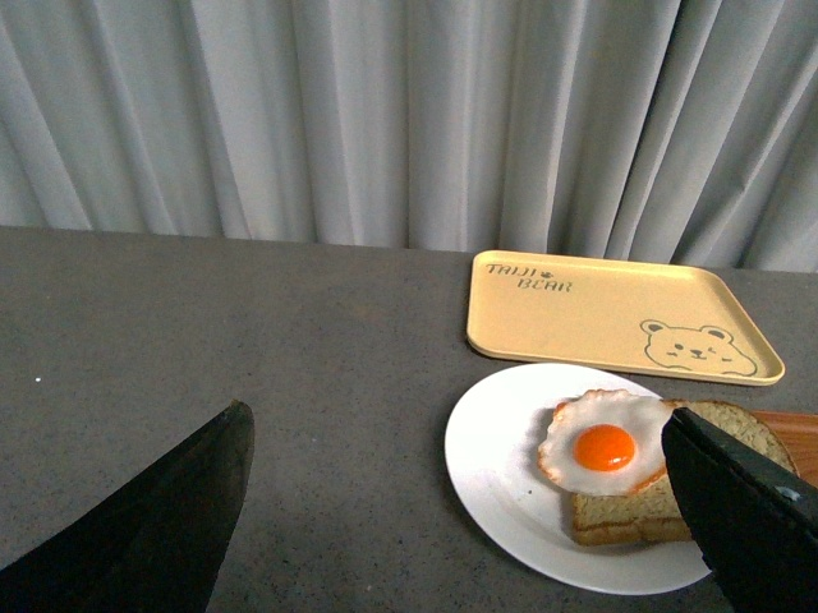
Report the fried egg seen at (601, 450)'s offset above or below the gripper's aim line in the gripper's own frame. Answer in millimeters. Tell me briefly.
It's 183 mm down.
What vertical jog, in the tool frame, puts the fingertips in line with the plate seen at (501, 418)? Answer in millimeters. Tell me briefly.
Move 213 mm down.
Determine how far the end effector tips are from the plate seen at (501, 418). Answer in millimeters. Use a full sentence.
The distance separating the plate seen at (501, 418) from the fingertips is 328 mm.
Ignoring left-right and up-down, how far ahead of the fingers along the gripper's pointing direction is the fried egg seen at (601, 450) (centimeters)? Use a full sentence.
In the gripper's forward direction, the gap from the tips to the fried egg seen at (601, 450) measures 17.5 cm.
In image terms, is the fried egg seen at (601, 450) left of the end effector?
no
